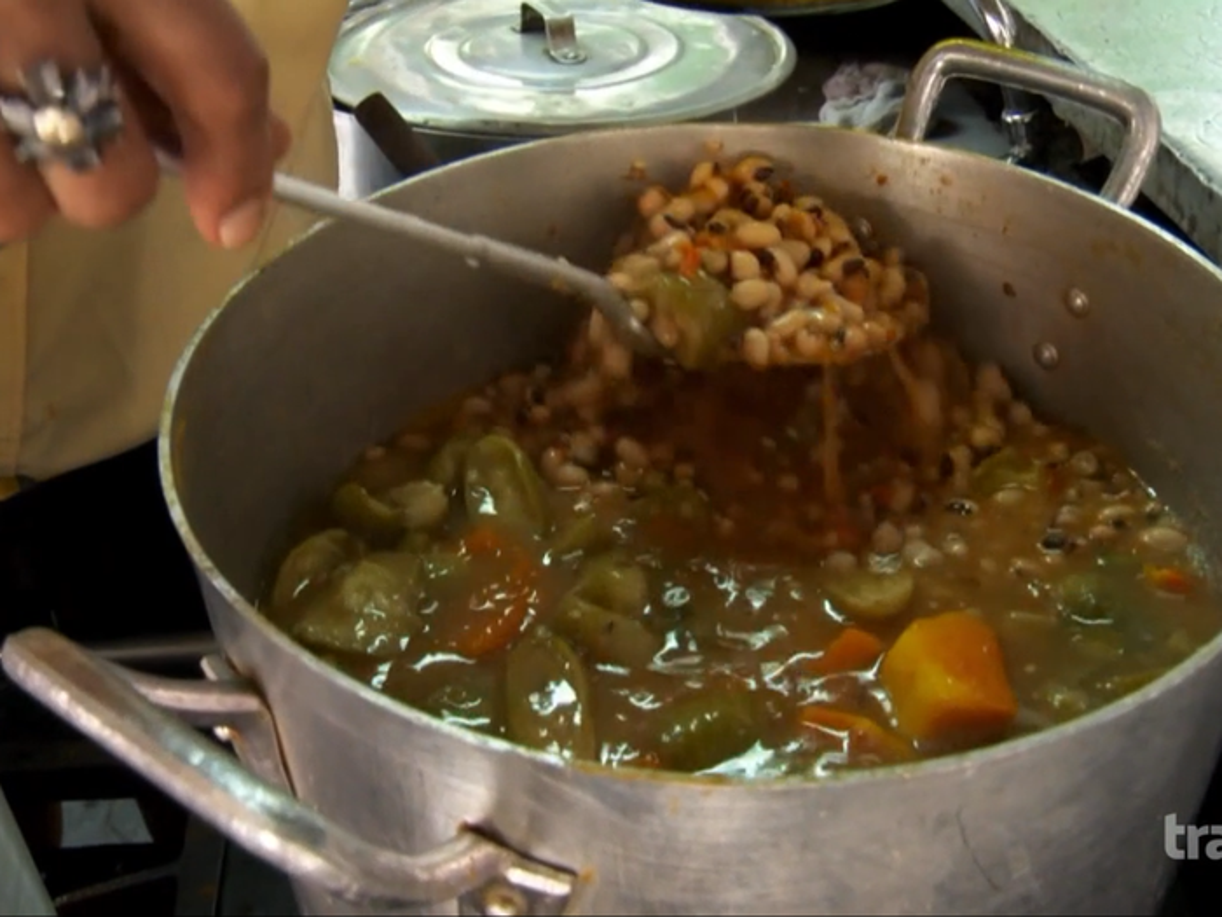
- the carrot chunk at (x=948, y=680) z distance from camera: 74 cm
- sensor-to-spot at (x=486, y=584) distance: 81 cm
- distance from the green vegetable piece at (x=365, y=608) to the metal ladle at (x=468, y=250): 14 cm
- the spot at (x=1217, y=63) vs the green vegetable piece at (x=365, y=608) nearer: The green vegetable piece at (x=365, y=608)
